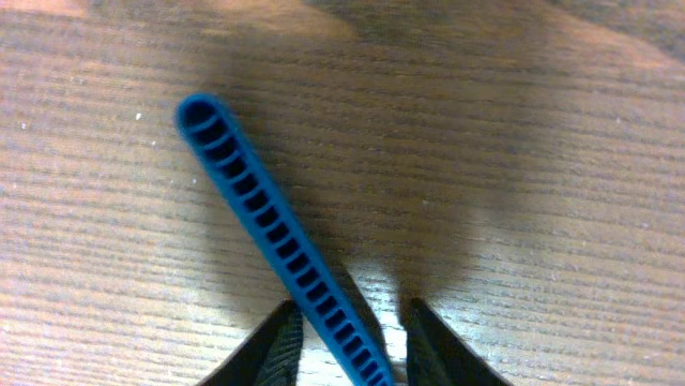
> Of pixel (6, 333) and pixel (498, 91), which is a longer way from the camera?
pixel (6, 333)
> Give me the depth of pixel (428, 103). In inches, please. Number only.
3
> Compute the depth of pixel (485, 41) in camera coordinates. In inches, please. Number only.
3
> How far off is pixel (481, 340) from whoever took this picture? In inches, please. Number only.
4
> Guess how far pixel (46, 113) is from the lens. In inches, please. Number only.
3
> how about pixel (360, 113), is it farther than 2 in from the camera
Yes
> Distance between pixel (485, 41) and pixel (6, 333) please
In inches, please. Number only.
6
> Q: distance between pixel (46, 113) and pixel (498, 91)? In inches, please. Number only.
4
